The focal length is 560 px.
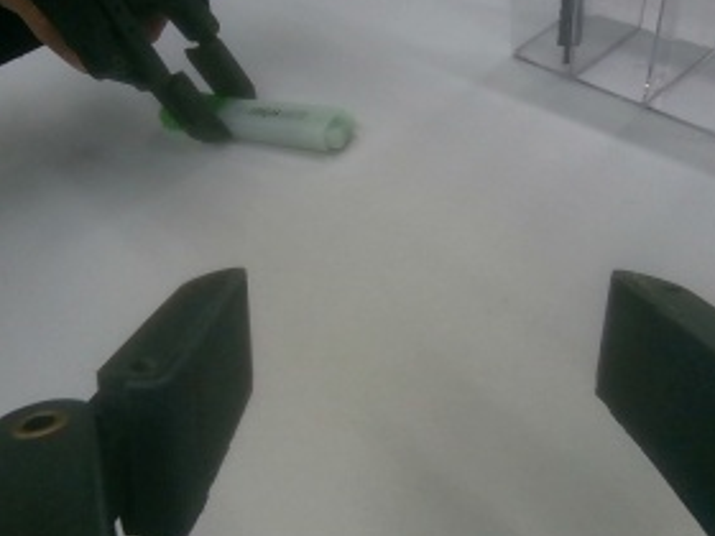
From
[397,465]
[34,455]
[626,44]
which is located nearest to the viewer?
[34,455]

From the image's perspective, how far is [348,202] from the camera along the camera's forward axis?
0.26 m

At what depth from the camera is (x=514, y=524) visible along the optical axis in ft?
0.52

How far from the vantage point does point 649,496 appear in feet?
0.51

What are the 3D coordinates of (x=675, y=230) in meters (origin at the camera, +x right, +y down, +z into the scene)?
(0.122, -0.014, 0.209)

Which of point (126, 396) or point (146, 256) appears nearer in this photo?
point (126, 396)

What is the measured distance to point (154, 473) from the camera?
0.07m

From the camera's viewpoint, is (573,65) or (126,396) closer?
(126,396)

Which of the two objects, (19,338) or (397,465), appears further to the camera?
(19,338)

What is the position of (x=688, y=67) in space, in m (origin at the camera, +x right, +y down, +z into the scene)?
(0.137, -0.083, 0.224)

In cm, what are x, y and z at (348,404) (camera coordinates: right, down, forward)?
(-0.3, 4.7, 19.3)

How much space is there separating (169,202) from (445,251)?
14.6 cm

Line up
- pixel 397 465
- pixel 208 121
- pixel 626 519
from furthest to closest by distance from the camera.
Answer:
pixel 208 121 → pixel 397 465 → pixel 626 519

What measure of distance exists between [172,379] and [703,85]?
9.64 inches

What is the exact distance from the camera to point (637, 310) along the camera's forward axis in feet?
0.29

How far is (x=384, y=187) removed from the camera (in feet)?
0.85

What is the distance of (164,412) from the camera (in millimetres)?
67

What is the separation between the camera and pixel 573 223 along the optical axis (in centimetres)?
22.2

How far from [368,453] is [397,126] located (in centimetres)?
17.1

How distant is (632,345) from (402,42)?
0.29 meters

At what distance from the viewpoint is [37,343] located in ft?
0.80

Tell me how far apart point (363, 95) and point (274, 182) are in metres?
0.08

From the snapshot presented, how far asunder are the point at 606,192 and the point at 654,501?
125 mm
